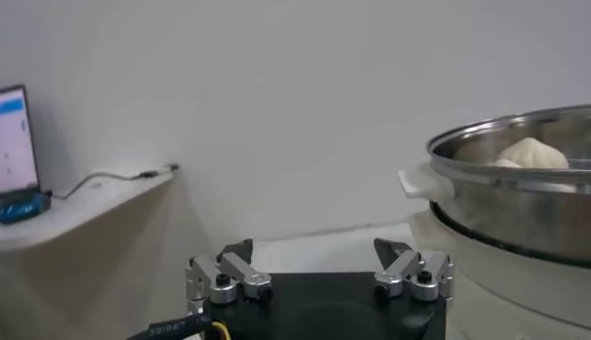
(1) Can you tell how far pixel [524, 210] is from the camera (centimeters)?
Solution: 23.3 centimeters
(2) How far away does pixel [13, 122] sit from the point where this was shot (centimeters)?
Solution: 69.4 centimeters
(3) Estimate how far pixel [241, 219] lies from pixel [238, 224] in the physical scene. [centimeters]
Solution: 1.4 centimeters
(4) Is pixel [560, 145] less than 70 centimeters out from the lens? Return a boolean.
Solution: true
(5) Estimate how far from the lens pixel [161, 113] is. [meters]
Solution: 0.685 meters
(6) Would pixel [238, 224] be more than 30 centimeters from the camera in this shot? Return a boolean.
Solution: true
